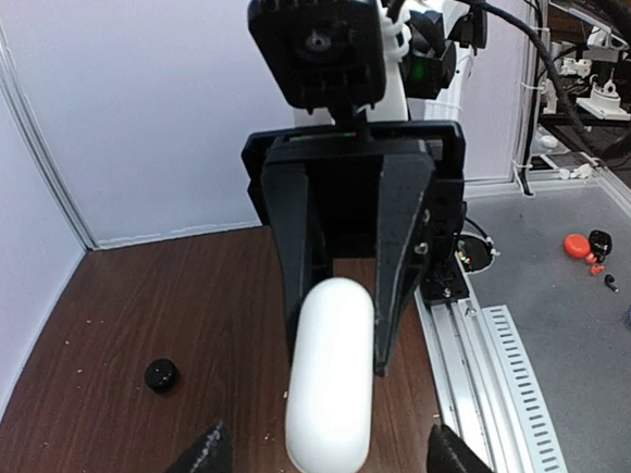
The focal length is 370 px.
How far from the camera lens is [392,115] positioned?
182 millimetres

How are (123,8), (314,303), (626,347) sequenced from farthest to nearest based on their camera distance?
1. (123,8)
2. (626,347)
3. (314,303)

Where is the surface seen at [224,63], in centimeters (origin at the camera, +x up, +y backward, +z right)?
(30.1, -57.7, -15.8)

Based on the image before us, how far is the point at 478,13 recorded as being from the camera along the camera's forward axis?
0.363 meters

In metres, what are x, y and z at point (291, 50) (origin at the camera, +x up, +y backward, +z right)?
(0.052, -0.094, -0.007)

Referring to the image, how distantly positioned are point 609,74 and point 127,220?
1.467 metres

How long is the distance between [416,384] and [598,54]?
2.314 feet

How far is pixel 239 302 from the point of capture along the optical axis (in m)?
0.561

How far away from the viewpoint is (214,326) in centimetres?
52.9

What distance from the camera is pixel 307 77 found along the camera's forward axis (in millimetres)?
104

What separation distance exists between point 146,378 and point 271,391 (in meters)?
0.183

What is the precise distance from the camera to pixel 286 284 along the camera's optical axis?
131 mm

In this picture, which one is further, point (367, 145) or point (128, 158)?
point (128, 158)

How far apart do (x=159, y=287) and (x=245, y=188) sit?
0.260 metres

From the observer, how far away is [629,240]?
1.663ft

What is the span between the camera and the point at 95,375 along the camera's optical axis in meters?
0.480

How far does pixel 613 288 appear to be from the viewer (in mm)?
437

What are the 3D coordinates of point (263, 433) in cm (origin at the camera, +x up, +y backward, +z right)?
(-23.1, -38.6, -6.2)

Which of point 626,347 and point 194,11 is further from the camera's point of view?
point 194,11

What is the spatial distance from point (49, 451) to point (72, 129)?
61.4cm

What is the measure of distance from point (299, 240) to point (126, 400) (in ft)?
1.529

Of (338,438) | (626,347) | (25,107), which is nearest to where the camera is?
(338,438)

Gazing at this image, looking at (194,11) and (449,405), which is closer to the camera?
(449,405)
